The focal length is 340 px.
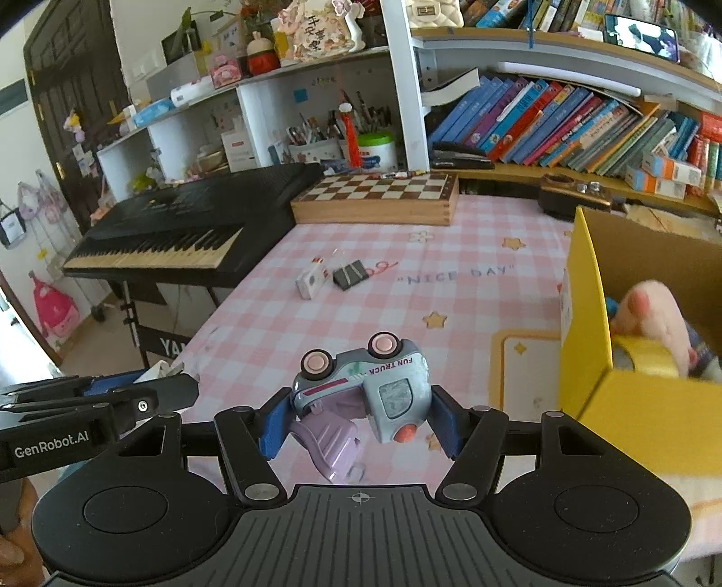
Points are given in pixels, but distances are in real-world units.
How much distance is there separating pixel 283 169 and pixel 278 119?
23.9cm

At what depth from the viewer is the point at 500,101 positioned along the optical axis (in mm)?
540

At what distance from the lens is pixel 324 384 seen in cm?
12.1

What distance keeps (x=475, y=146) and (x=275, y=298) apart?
1.691 feet

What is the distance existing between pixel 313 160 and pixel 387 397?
0.83 meters

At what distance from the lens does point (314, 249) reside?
20.84 inches

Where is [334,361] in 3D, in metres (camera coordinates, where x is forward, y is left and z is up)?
(0.127, 0.011, -0.019)

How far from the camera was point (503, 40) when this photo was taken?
427mm

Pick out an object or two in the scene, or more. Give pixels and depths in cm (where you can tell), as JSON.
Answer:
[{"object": "pink plush toy", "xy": [654, 312]}, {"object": "grey-blue toy truck", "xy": [366, 384], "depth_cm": 12.0}, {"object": "open box", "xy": [587, 325], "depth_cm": 20.5}]

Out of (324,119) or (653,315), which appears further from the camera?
(324,119)

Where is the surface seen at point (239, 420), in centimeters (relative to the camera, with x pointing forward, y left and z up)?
(8.8, 3.5, -3.1)

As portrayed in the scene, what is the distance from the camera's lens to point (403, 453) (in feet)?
0.83

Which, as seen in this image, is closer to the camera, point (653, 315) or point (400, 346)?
point (400, 346)

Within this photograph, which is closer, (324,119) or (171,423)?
(171,423)

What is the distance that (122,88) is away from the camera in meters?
0.94

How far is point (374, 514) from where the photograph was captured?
5.0 cm

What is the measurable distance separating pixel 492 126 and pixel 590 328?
0.56m

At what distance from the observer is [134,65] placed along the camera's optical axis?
2.826ft
